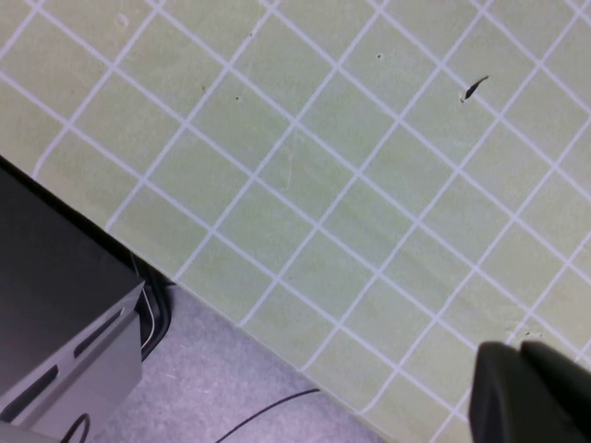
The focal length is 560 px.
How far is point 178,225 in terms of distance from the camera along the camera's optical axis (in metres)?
0.322

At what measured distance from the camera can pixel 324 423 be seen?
1107mm

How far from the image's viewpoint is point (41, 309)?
635mm

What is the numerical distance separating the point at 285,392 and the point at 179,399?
20.1cm

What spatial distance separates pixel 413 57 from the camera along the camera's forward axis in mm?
329

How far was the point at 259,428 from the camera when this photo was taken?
1091 mm

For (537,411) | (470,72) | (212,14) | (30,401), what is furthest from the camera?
(30,401)

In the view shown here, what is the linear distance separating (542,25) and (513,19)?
1.9 centimetres

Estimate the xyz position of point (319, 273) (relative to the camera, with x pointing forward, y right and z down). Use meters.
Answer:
(0.337, 0.016, 0.023)

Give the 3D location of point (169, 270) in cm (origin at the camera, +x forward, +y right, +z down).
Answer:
(32.6, -7.2, 2.1)

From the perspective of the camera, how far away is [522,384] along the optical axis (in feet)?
0.317

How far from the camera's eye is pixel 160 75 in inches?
12.21

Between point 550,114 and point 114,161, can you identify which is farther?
point 550,114

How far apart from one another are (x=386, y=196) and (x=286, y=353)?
4.46 inches

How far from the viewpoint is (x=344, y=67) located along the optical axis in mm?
324

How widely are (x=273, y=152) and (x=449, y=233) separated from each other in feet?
0.392

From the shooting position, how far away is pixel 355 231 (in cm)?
33.7

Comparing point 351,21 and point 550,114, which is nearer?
point 351,21

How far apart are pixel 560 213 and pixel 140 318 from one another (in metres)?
0.776

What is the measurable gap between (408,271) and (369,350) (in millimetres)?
54

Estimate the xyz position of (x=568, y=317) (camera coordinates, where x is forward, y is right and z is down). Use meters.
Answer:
(0.365, 0.178, 0.054)

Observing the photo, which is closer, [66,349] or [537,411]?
[537,411]

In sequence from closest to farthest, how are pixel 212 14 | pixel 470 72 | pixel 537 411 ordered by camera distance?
pixel 537 411 → pixel 212 14 → pixel 470 72
